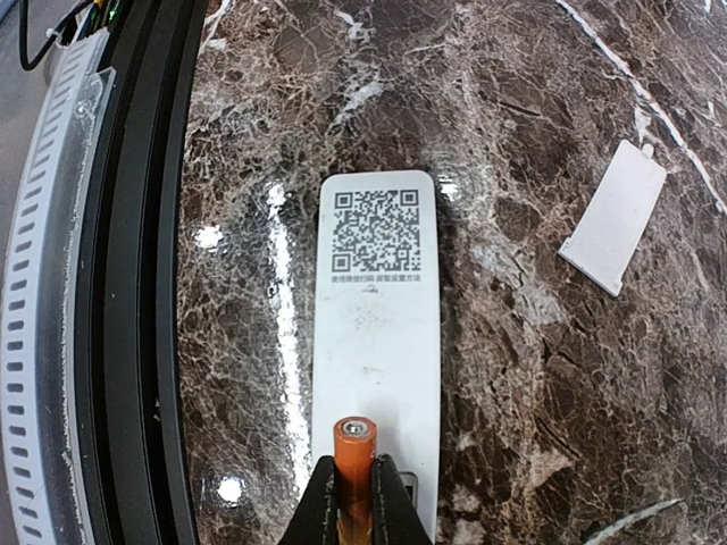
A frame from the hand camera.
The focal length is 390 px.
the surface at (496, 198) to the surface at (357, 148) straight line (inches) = 2.2
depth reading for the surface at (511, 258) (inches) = 4.9
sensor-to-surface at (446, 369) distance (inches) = 4.7
